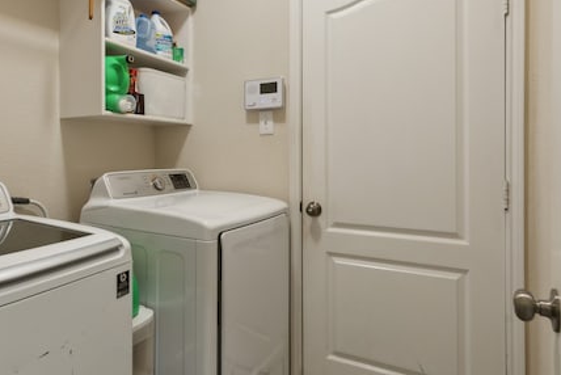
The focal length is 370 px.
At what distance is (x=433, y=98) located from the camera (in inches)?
66.9

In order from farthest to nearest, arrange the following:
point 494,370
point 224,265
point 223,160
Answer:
1. point 223,160
2. point 494,370
3. point 224,265

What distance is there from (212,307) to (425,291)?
98cm

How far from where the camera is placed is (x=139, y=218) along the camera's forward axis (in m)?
1.39

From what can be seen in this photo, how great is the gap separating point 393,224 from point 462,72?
0.71 m

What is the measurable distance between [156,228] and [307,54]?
44.8 inches

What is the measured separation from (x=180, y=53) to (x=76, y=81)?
0.70 m

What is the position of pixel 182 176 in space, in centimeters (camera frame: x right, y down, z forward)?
(-55, -7, 204)

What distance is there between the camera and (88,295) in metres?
0.87

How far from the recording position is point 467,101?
1.66 meters

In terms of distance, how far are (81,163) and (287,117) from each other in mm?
1071

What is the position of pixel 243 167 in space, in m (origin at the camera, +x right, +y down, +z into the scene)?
(-0.21, -0.12, 2.05)

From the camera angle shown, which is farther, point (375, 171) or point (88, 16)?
point (375, 171)

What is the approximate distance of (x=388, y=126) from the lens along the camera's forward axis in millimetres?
1772

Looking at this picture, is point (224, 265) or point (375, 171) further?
point (375, 171)

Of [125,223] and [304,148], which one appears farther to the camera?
[304,148]

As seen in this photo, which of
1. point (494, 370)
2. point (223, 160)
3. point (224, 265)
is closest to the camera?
point (224, 265)

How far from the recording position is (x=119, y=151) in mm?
1989

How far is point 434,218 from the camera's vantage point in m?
1.75

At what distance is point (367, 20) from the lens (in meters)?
1.76

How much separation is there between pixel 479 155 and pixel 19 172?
193cm

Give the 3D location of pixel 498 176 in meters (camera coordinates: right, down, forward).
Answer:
(0.86, -0.06, 1.65)

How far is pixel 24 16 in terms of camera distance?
1.40 meters
